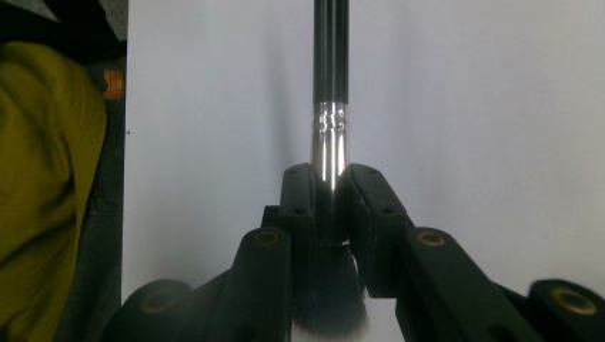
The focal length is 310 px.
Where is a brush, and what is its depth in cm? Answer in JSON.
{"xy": [328, 314], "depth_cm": 8.1}
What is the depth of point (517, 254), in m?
0.172
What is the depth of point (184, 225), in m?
0.182
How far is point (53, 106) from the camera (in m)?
0.279
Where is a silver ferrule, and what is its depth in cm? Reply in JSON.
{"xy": [330, 153], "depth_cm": 8.6}
